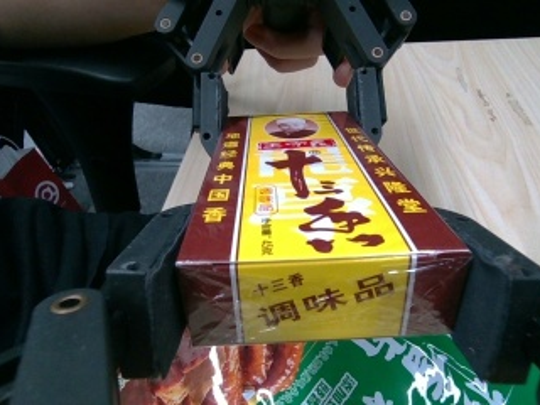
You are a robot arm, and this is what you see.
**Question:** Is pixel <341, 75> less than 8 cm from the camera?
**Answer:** No.

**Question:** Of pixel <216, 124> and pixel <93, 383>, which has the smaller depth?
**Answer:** Pixel <93, 383>.

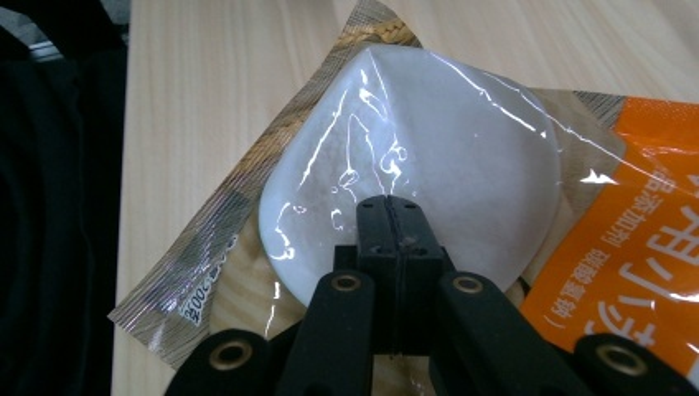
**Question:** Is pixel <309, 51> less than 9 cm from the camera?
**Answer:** No.

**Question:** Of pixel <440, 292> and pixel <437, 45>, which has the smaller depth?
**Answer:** Pixel <440, 292>.

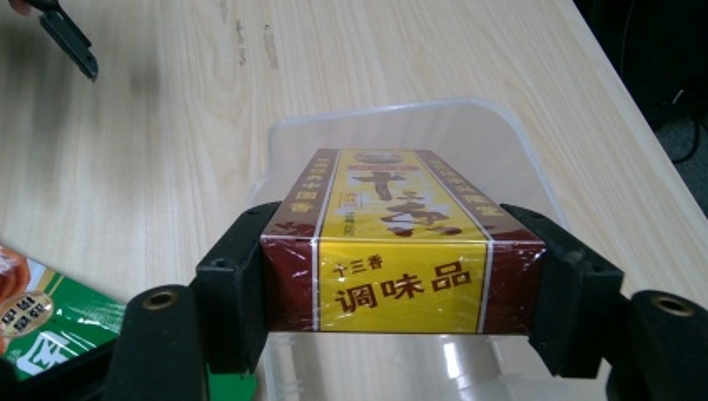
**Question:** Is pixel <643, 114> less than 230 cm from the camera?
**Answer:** Yes.

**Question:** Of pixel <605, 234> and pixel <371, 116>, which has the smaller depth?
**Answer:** Pixel <371, 116>.

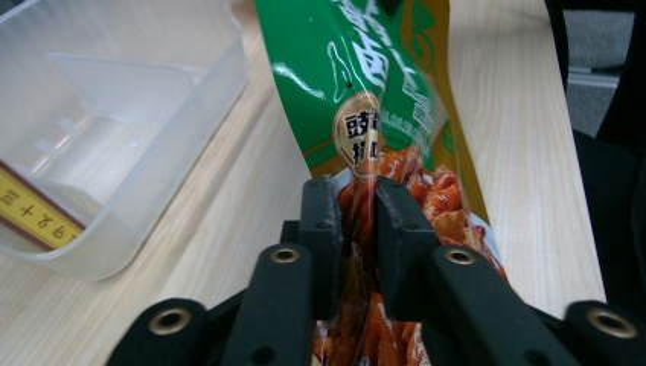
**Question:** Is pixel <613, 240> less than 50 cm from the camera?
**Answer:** Yes.

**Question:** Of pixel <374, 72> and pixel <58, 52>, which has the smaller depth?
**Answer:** Pixel <374, 72>.

